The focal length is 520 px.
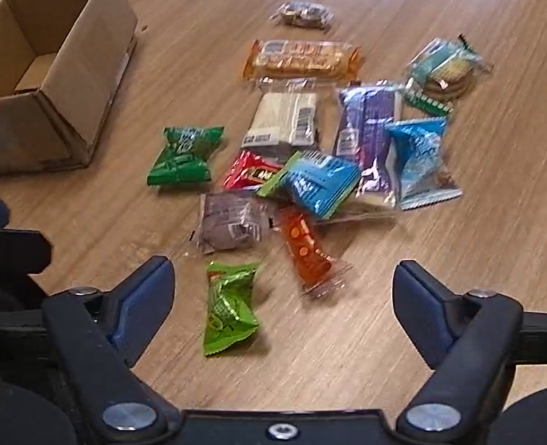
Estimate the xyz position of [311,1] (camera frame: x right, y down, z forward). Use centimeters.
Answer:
(4.2, -24.6, 54.3)

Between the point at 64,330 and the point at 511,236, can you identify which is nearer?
the point at 64,330

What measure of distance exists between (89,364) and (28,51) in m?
0.625

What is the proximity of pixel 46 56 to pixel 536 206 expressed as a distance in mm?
577

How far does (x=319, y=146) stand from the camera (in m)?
0.407

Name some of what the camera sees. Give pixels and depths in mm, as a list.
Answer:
- dark green packet (185, 154): 410 mm
- orange bar (307, 247): 339 mm
- light green packet (230, 306): 325 mm

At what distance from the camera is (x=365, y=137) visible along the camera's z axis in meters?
0.377

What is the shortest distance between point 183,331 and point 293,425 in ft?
0.995

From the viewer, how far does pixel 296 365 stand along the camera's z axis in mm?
323

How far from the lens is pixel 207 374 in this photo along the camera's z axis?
1.087ft

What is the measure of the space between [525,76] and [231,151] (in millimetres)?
270

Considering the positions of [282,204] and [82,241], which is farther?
[82,241]

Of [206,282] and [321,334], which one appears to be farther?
[206,282]

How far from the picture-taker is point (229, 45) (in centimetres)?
52.8

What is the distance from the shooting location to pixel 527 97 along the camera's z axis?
396mm

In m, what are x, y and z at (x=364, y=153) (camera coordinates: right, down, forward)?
(0.065, -0.049, 0.367)

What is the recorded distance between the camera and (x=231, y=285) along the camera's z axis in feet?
1.105

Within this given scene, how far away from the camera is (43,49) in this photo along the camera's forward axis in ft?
1.926
